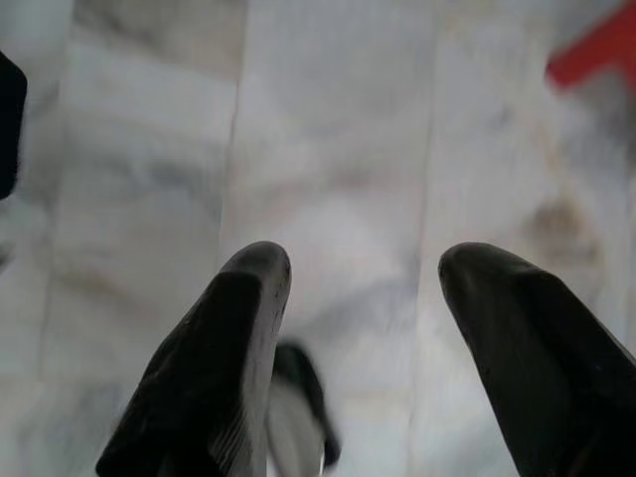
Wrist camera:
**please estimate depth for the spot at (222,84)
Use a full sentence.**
In camera coordinates, the spot at (222,84) has a depth of 0.657 metres.

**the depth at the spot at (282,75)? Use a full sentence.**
The distance from the camera to the spot at (282,75) is 0.653 metres.

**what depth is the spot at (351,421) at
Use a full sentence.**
From the viewpoint of this photo, the spot at (351,421) is 0.601 metres away.

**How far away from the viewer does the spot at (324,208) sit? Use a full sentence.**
Seen from the camera, the spot at (324,208) lies at a depth of 0.629 metres.

